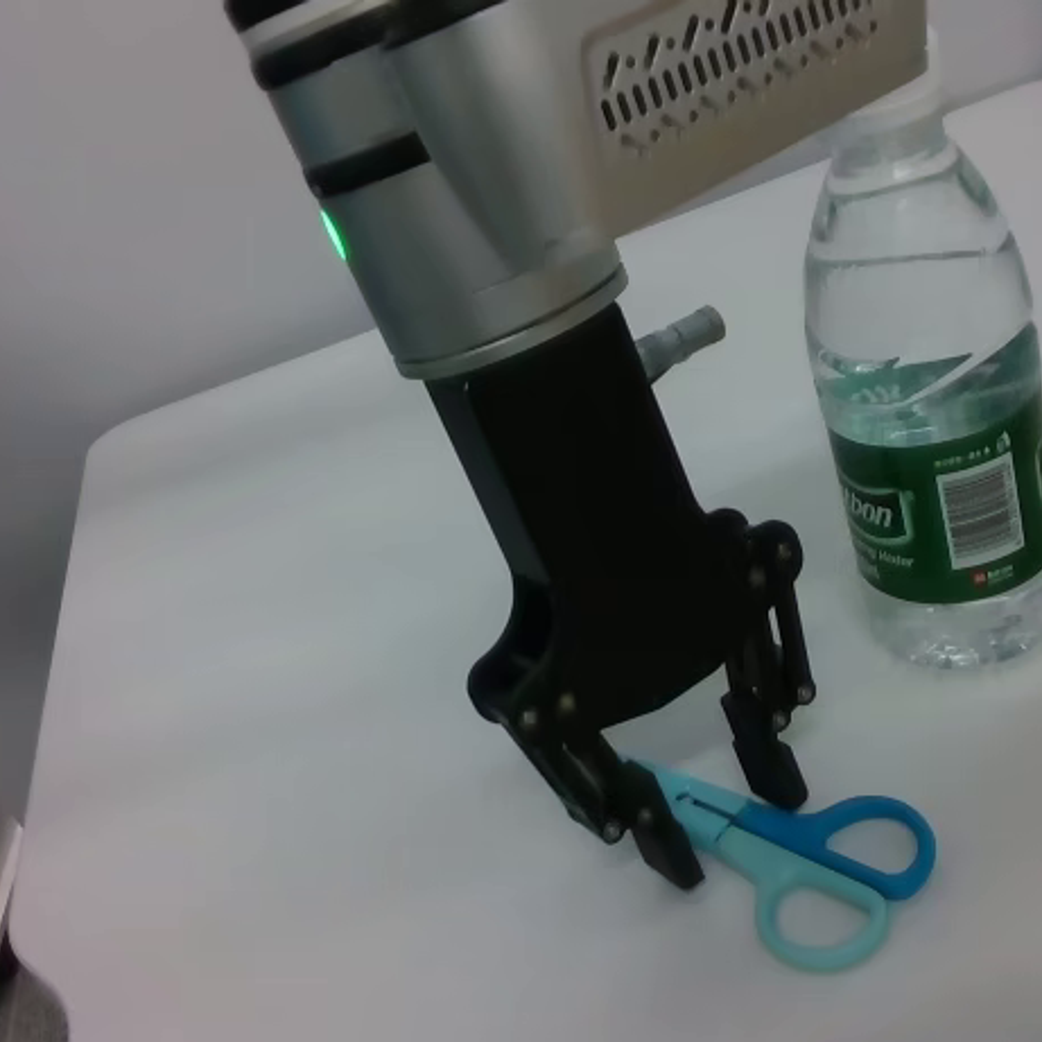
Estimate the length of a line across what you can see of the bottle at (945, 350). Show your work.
Actual size: about 5.8 cm
Edge pixels: (811, 369), (1035, 339)
Size in the image = sqrt((1035 - 811)^2 + (369 - 339)^2) = 226 px
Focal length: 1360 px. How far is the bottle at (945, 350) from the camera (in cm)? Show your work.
Depth = focal length * actual size / size in the image = 1360 * 5.8 / 226 = 34.9 cm
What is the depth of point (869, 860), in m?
0.350
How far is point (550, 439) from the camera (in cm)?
28.0
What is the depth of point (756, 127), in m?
0.269
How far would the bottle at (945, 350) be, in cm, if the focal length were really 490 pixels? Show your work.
Depth = focal length * actual size / size in the image = 490 * 5.8 / 226 = 12.6 cm
